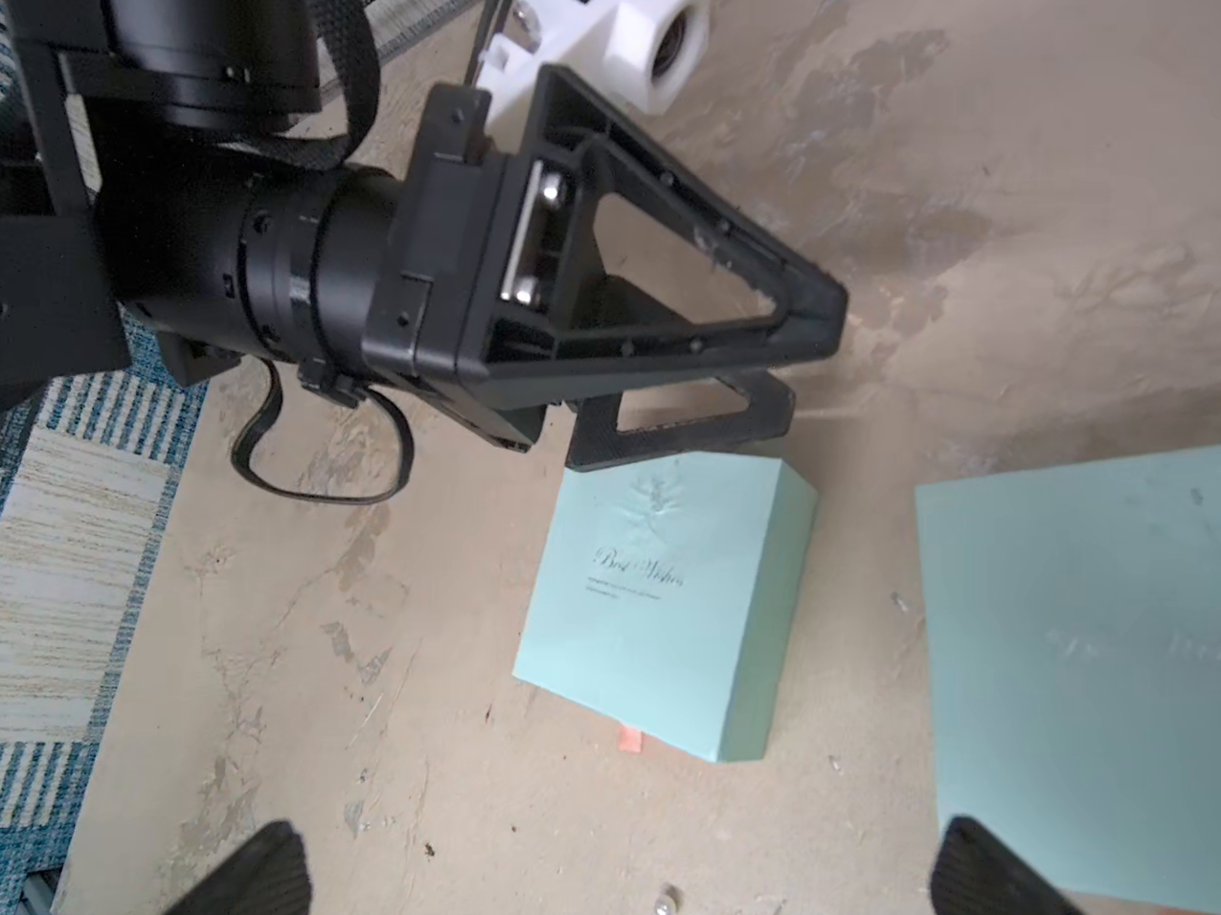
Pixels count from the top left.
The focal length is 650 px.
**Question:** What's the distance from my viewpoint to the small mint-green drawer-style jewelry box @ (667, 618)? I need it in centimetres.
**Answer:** About 22.9 cm.

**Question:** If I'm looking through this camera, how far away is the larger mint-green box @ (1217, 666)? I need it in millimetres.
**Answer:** About 140 mm.

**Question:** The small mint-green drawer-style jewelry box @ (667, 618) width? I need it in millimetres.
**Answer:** About 102 mm.

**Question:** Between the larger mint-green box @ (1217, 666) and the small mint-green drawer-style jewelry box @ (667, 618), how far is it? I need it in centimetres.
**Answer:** About 14.4 cm.

